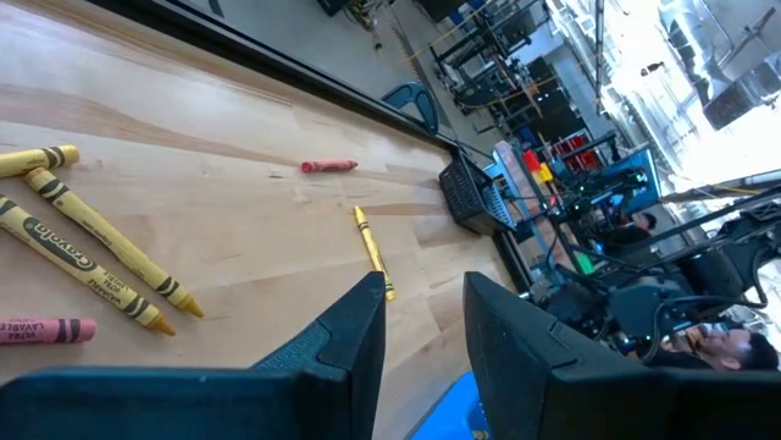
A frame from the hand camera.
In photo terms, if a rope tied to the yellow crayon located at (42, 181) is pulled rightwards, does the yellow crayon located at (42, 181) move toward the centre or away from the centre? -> toward the centre
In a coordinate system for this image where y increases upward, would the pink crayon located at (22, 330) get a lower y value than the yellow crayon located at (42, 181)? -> yes
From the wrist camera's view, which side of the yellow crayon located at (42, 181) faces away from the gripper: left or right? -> left
